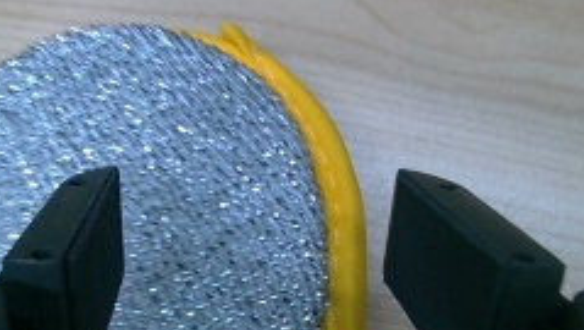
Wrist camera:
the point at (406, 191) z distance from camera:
0.097 metres
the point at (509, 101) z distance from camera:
0.154 metres
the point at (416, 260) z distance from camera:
0.094 metres
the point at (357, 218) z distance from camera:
0.122 metres
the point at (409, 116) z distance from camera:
0.153 metres
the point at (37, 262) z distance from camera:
0.062 metres
